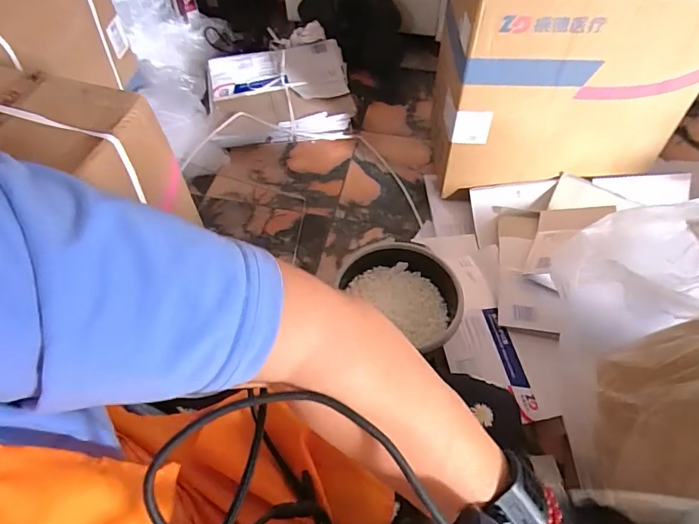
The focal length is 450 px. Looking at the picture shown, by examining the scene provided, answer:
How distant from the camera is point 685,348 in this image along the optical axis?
1.716 ft

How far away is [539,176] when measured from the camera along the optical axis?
3.874ft

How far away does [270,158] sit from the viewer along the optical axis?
140.2 centimetres

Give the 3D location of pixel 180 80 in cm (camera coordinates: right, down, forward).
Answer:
(-50.8, -54.8, 136.3)

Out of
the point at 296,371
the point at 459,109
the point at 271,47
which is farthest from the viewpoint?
the point at 271,47

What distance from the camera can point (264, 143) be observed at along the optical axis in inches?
54.91

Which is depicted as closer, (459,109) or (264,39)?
(459,109)

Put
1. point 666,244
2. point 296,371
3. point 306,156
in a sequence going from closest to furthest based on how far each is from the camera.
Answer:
point 296,371 → point 666,244 → point 306,156

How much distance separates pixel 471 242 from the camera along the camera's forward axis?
1165mm

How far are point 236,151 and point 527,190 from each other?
2.832 feet

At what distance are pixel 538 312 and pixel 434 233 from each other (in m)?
0.353

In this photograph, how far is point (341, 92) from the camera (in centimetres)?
142.6

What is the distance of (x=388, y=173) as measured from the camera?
1379 mm

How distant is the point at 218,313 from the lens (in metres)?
0.204

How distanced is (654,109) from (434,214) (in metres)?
0.561

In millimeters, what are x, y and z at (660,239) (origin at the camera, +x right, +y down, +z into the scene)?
(446, -32, 641)

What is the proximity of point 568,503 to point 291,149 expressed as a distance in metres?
1.242

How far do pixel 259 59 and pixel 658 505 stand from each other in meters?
1.490

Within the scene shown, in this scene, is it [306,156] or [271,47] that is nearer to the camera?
[306,156]

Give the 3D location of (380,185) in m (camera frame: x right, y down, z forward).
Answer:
(0.093, -0.229, 1.344)

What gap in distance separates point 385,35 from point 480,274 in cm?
98.3

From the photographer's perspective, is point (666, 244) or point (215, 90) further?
point (215, 90)

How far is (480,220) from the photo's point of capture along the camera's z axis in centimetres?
119.4
